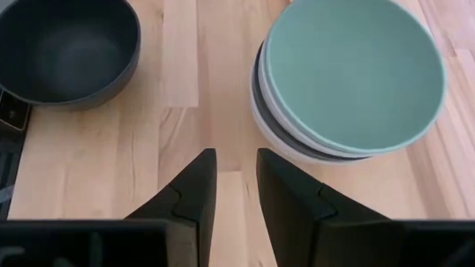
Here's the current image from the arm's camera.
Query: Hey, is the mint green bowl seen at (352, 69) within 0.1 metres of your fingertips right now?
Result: No
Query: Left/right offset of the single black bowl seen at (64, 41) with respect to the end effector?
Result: Left: 0.188 metres
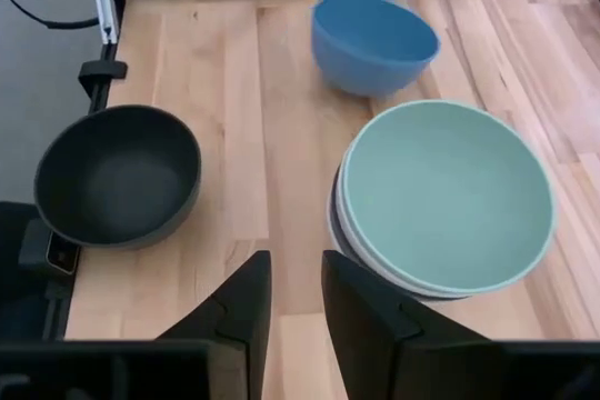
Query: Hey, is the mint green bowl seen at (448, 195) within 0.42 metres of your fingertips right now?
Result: Yes
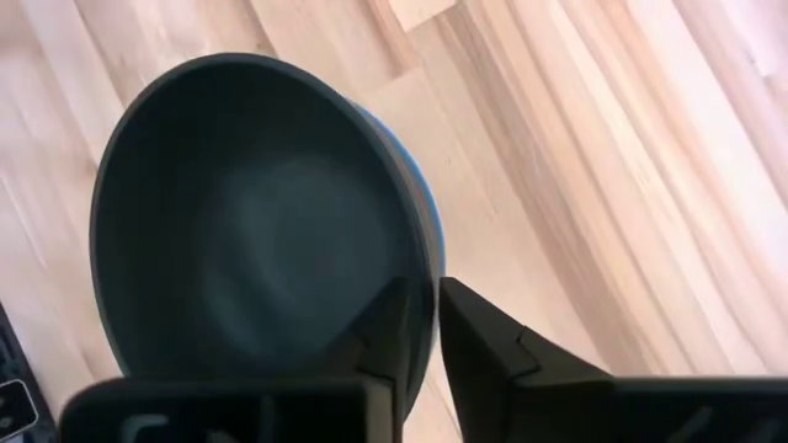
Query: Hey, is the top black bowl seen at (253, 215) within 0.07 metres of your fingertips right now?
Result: No
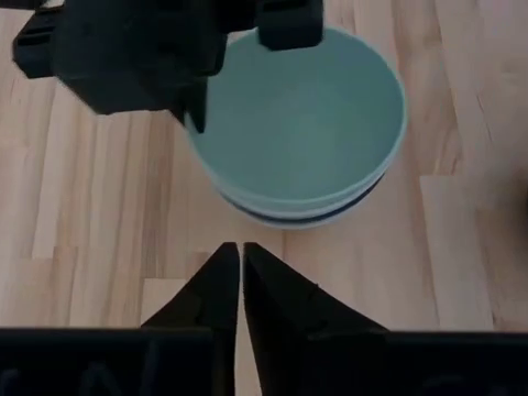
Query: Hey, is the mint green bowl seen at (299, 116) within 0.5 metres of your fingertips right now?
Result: Yes
